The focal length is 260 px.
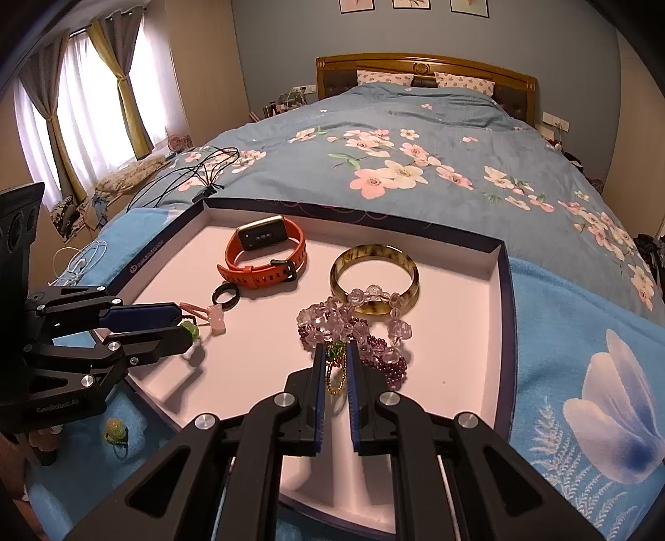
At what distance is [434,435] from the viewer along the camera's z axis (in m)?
0.07

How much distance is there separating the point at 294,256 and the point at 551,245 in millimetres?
412

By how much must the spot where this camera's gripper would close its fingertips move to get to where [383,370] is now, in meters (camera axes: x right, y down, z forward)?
(0.025, 0.007, -0.001)

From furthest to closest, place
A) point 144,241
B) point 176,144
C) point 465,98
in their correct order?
point 176,144 → point 465,98 → point 144,241

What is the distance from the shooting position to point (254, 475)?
0.05 m

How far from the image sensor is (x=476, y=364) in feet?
0.42

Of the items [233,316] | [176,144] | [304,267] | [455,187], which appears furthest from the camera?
[176,144]

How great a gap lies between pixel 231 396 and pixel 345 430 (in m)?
0.07

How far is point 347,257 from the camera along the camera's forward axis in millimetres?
189

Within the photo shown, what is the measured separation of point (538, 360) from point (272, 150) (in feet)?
2.85

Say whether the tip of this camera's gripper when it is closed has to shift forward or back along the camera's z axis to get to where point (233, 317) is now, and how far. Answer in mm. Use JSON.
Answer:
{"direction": "forward", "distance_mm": 40}

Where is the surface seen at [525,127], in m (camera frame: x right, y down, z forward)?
(1.187, -0.994, 1.004)

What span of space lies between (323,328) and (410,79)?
2.03 metres

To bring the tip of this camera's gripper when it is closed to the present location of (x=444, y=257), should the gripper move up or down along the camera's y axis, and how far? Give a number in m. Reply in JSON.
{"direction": "up", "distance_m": 0.060}

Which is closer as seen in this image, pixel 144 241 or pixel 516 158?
pixel 144 241

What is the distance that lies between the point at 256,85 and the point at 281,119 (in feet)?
5.67

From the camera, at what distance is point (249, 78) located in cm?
192.8

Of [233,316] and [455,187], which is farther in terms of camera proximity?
[455,187]

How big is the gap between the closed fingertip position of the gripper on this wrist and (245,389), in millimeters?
56

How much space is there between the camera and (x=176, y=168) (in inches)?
30.60

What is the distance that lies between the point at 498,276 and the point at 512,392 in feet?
0.30

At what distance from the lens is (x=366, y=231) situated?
0.20 metres

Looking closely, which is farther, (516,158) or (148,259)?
(516,158)

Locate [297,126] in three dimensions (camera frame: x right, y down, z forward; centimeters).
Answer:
(-14.1, -62.6, 83.8)

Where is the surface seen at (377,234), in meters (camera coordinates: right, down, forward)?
(0.033, -0.041, 0.193)

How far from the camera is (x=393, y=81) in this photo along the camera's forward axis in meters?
1.36

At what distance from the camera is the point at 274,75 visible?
1.84 metres
